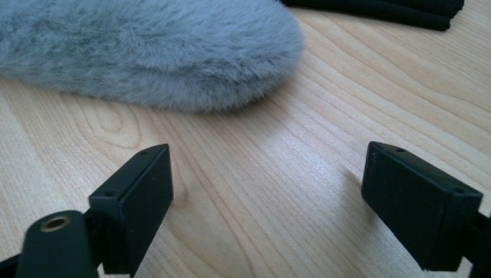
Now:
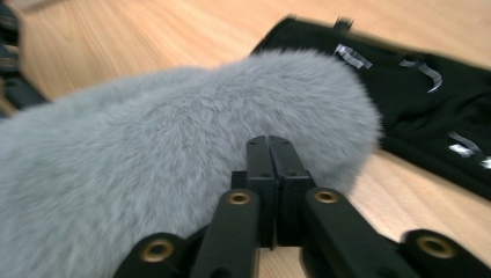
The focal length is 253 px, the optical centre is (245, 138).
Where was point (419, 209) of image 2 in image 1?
[348, 40]
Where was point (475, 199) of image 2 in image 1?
[399, 29]
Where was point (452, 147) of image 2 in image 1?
out of view
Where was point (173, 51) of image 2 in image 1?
out of view
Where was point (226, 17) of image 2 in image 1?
out of view
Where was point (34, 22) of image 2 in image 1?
out of view
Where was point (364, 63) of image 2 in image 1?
out of view
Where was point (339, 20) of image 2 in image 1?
out of view
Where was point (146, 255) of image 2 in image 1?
on the gripper
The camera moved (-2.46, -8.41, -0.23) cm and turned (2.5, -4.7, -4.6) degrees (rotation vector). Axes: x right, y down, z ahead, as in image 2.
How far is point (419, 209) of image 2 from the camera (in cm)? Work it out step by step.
In image 1: (348, 40)
Lens distortion: small
Corrected for the turn = (348, 40) rotated by (-2.5, 4.7, 4.6) degrees = (379, 59)
Disparity in y = 59 - 209 = -150 px
Pixels from centre = 59 - 138 = -79 px
Depth = (focal length * move down - pixels from centre * move ahead) / disparity = (253 * (-8.41) - (-79) * (-0.23)) / (-150) = (-2127.73 - 18.17) / (-150) = -2145.9 / (-150) = 14.3 cm
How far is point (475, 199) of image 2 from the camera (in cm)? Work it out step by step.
In image 1: (399, 29)
Lens distortion: small
Corrected for the turn = (399, 29) rotated by (-2.5, 4.7, 4.6) degrees = (434, 50)
Disparity in y = 50 - 199 = -149 px
Pixels from centre = 50 - 138 = -88 px
Depth = (focal length * move down - pixels from centre * move ahead) / disparity = (253 * (-8.41) - (-88) * (-0.23)) / (-149) = (-2127.73 - 20.24) / (-149) = -2147.97 / (-149) = 14.4 cm
